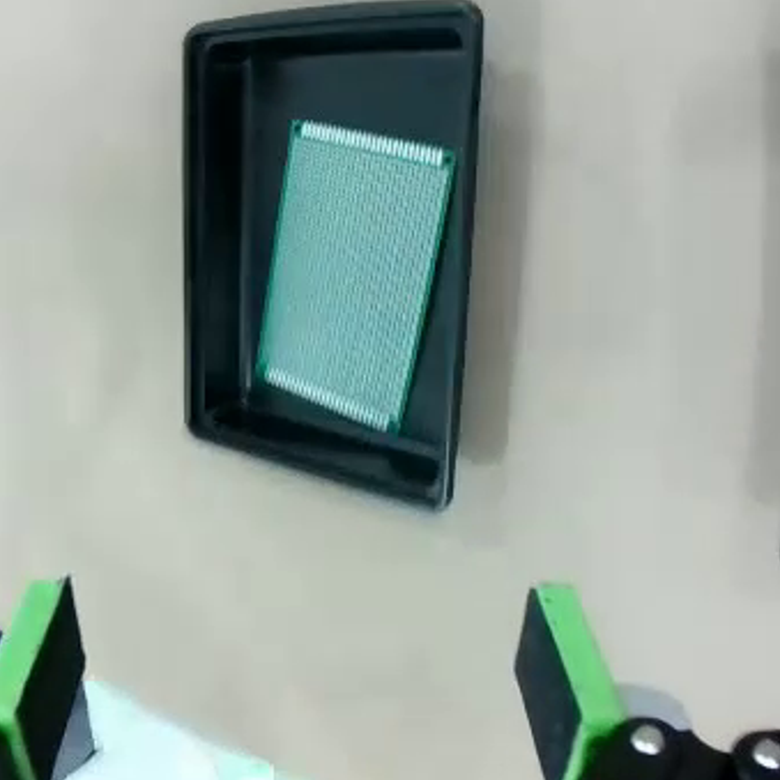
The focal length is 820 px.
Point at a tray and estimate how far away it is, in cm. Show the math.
Pixel: (392, 67)
Opposite edges: (315, 472), (335, 8)
Size in pixels = sqrt((335 - 315)**2 + (472 - 8)**2) = 464 px
Physical size ~ 18.6 cm
Distance = focal length * physical size / size in pixels = 820 * 18.6 / 464 = 32.9 cm
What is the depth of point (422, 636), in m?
0.359
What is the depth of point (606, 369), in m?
0.286
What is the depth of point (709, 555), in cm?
27.2
